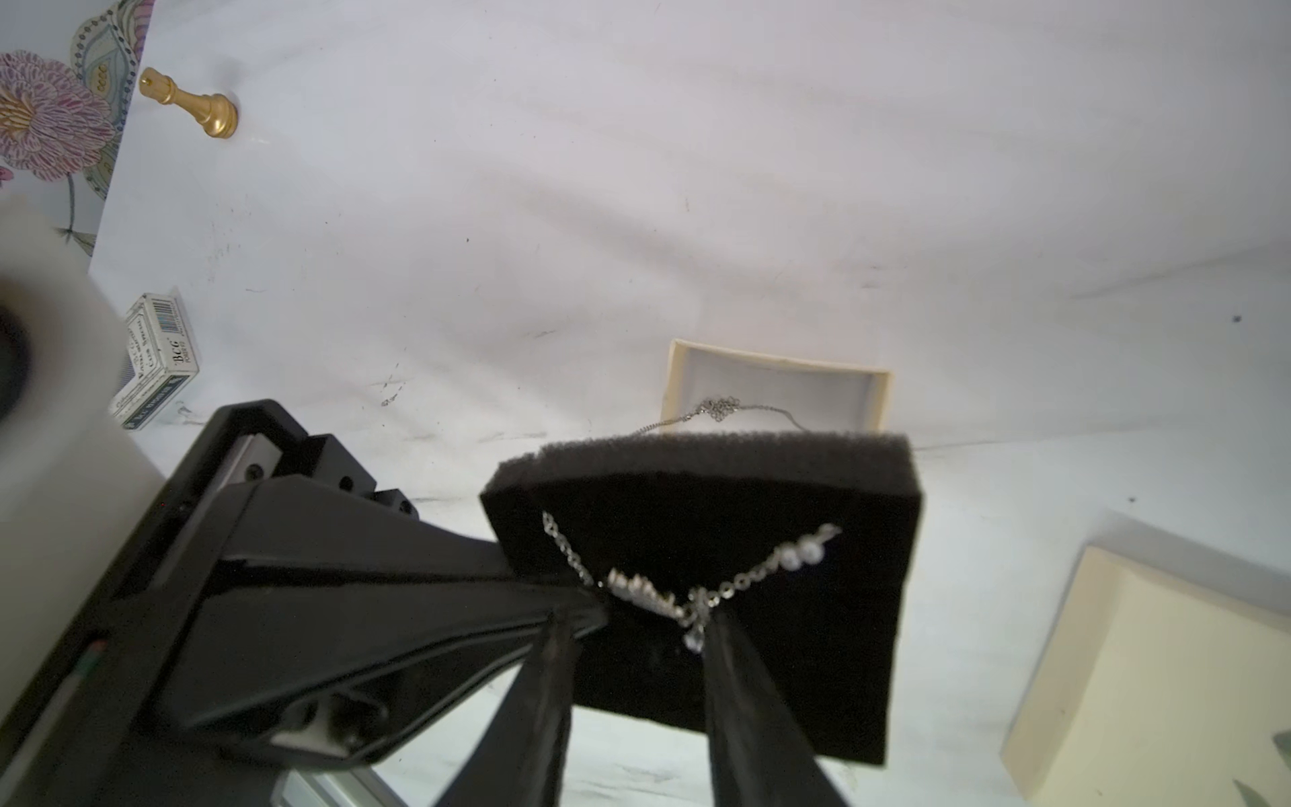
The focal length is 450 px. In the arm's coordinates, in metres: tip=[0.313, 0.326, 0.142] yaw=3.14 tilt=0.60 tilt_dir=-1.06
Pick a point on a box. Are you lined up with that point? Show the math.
Box: pixel (159, 368)
Spot straight below the gripper: (641, 635)
Gap right in the picture ≈ -0.409 m
Gap up in the picture ≈ 0.075 m
Picture right, in the arm's axes = (cos(yaw), sin(yaw)) = (cos(3.14), sin(3.14)) = (-1.000, 0.002)
Picture up, in the arm's axes = (-sin(yaw), cos(yaw)) = (-0.002, -1.000)
Move = gap right · picture right + gap up · picture up = -0.409 · (-1.000, 0.002) + 0.075 · (-0.002, -1.000) = (0.409, -0.076) m
Goal = tip + move = (0.313, 0.326) + (0.409, -0.076) = (0.722, 0.250) m
Distance to move = √(0.409² + (-0.076)²) = 0.416 m
Lined up (within 0.02 m)? 0.416 ≥ 0.02, so no
